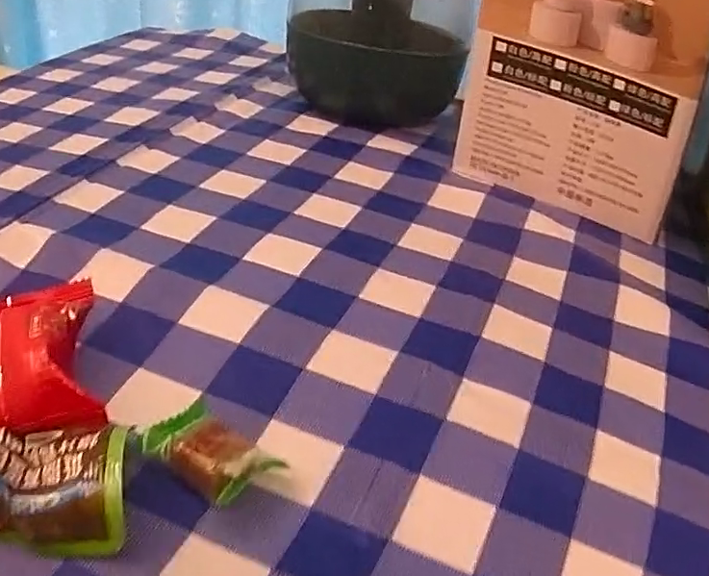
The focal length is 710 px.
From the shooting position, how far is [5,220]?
13.09 inches

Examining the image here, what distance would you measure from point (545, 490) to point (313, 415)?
0.283ft

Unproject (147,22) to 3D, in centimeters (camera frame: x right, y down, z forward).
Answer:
(-28.4, -40.0, 98.3)

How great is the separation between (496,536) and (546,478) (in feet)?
0.111

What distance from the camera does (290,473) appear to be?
229mm

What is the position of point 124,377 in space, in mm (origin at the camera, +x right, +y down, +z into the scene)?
(-84, 32, 255)

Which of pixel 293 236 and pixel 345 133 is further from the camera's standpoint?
pixel 345 133

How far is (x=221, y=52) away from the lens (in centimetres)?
60.9

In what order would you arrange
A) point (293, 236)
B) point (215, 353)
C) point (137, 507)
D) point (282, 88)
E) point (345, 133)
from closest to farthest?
point (137, 507) → point (215, 353) → point (293, 236) → point (345, 133) → point (282, 88)

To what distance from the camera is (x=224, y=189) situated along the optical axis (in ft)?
1.253

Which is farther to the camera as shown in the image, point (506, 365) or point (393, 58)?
point (393, 58)

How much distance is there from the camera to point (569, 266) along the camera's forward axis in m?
0.363

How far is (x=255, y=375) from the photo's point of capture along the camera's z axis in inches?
10.38

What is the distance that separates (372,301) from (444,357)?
0.043m

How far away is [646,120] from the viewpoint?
1.243ft

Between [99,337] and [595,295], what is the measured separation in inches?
9.08

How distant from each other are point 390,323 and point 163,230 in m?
0.120

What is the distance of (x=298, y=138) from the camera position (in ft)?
1.496

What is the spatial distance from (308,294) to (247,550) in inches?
5.15

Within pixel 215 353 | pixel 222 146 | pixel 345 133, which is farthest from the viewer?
pixel 345 133

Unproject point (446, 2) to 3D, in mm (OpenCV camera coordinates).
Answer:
(68, -197, 468)

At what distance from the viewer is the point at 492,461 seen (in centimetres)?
24.5

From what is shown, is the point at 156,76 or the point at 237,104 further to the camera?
the point at 156,76
